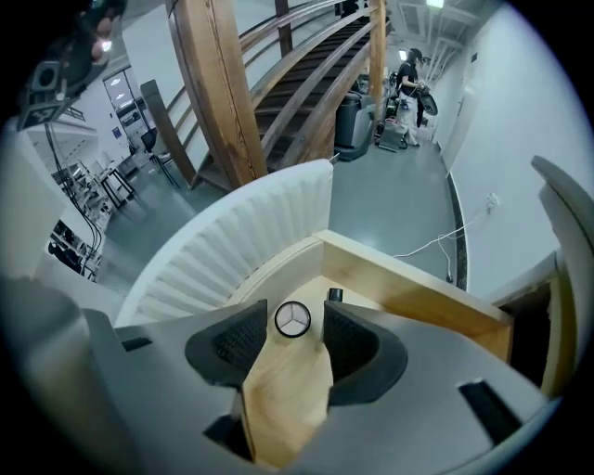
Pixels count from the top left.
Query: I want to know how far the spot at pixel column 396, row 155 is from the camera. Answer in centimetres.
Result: about 150 centimetres
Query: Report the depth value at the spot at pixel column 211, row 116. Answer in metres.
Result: about 0.31 metres
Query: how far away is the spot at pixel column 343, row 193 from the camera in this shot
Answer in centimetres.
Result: about 113 centimetres
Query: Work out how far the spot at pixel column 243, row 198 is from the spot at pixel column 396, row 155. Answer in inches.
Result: about 88 inches
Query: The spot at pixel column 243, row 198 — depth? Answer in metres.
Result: about 0.09 metres
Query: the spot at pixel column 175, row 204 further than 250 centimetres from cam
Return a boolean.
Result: false
